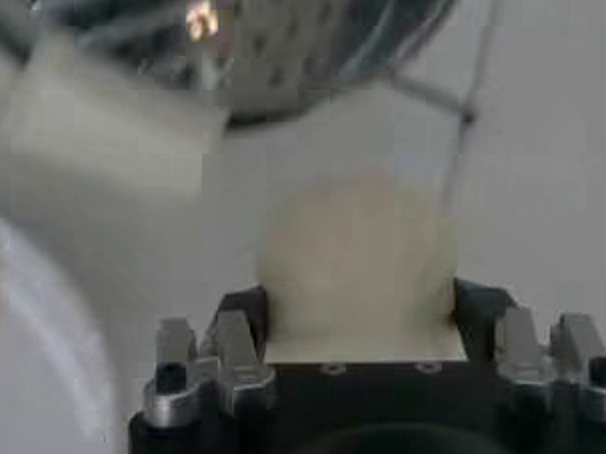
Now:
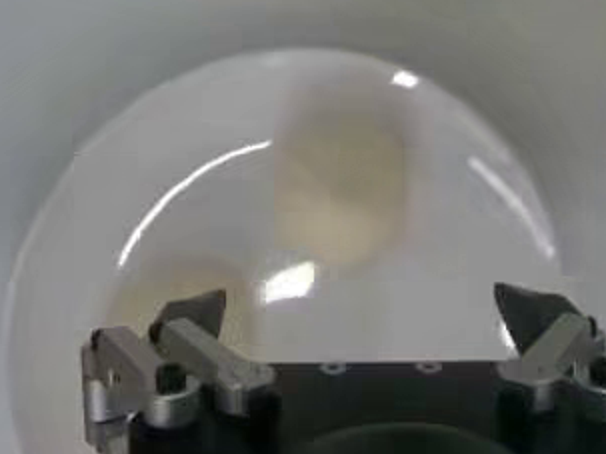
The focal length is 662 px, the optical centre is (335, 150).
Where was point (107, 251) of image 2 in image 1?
out of view
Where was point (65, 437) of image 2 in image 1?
out of view
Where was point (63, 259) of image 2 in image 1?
out of view
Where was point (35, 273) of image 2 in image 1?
out of view
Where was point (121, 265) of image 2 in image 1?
out of view
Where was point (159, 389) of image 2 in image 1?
on the gripper
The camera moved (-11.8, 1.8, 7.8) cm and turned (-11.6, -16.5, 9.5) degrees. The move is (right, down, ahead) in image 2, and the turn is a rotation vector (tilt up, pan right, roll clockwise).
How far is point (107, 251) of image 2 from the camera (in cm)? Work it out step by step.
Same point in image 1: out of view, so can't triangulate
Depth by eye ≈ 35.3 cm
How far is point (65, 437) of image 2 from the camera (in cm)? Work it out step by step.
Same point in image 1: out of view, so can't triangulate
Depth by eye ≈ 34.9 cm
